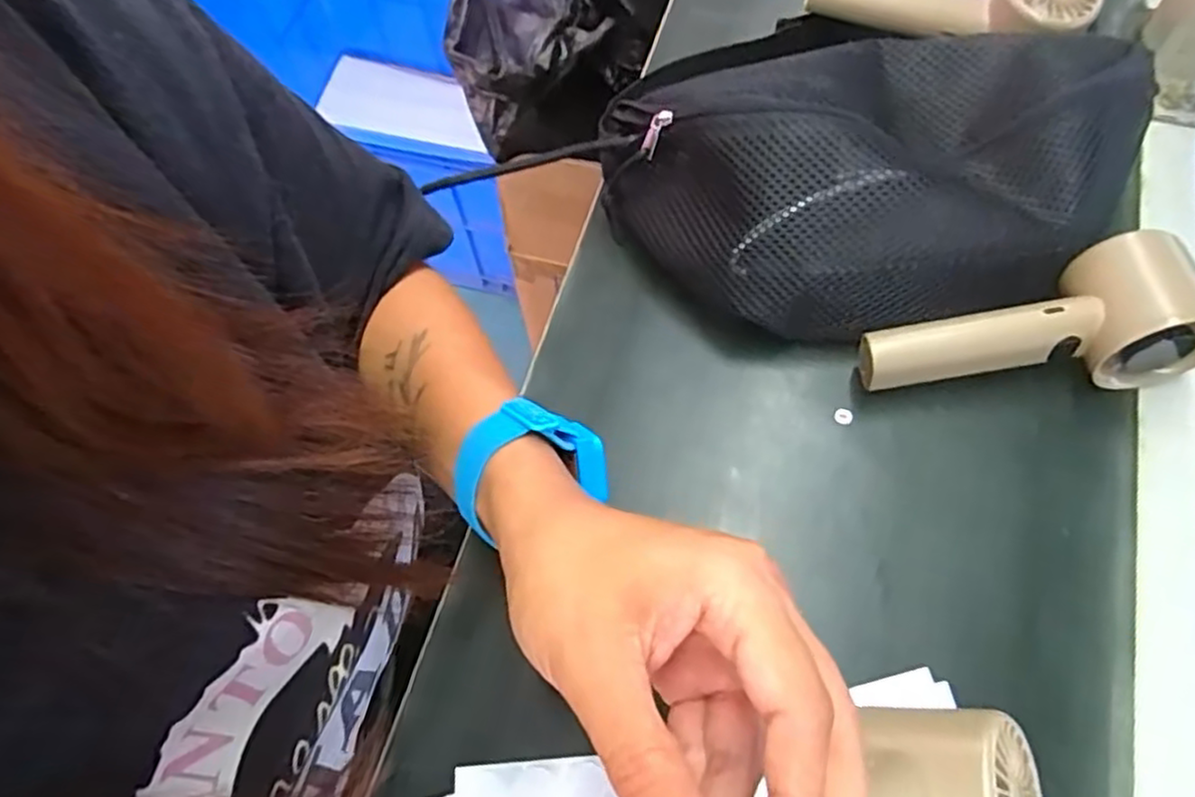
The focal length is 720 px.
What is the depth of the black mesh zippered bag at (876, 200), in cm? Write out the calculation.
Endpoints: (599, 133), (1136, 165)
True size ≈ 28.3 cm
Size in pixels = √((1136 - 599)² + (165 - 133)²) = 538 px
Distance = focal length · true size / size in pixels = 720 · 28.3 / 538 = 37.9 cm
